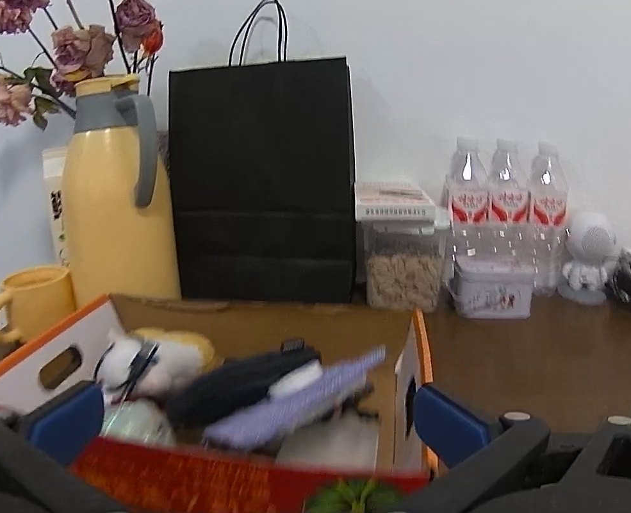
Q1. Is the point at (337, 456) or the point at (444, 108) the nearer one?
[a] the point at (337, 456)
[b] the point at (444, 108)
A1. a

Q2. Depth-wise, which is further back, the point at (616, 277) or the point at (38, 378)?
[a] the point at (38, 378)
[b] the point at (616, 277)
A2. b

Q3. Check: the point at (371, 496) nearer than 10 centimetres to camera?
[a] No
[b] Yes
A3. a

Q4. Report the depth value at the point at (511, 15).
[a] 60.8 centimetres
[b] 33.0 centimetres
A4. a

